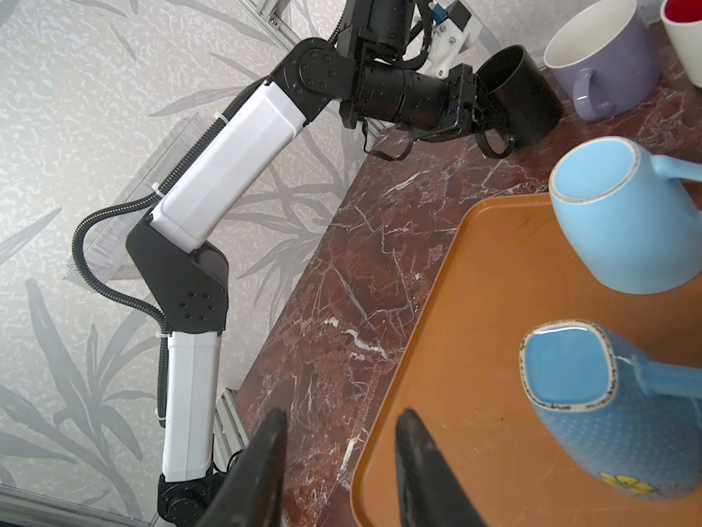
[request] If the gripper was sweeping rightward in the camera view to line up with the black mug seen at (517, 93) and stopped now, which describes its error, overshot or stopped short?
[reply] stopped short
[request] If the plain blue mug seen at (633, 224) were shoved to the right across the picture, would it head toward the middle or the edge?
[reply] the edge
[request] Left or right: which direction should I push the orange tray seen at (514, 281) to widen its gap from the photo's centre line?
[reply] right
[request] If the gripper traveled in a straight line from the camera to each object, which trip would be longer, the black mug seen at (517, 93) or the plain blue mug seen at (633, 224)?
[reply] the black mug
